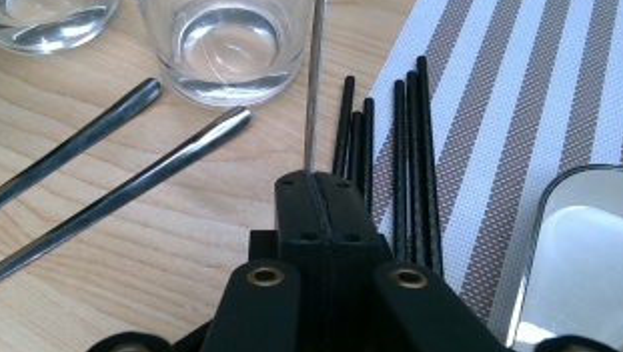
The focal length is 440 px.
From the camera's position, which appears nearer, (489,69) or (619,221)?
(619,221)

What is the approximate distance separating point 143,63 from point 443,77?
0.445 ft

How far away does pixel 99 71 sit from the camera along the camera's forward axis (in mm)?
187

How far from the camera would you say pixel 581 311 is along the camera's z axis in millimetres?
155

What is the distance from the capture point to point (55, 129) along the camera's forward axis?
0.559 feet

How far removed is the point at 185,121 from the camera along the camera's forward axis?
178 millimetres

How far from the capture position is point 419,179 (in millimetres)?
171

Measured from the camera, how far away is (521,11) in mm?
232

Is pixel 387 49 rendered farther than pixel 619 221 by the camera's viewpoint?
Yes

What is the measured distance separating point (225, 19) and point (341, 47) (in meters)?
0.079

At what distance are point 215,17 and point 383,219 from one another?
0.303ft

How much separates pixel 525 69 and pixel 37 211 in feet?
0.715

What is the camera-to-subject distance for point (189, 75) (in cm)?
16.8

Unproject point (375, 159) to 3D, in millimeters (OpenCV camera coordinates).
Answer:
(25, -7, 178)

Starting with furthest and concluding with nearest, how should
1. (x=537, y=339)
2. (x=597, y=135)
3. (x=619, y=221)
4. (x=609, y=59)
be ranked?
(x=609, y=59) → (x=597, y=135) → (x=619, y=221) → (x=537, y=339)

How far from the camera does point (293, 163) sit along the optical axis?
0.174 meters

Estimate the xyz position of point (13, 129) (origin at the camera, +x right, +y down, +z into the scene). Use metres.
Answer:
(-0.122, -0.019, 0.168)
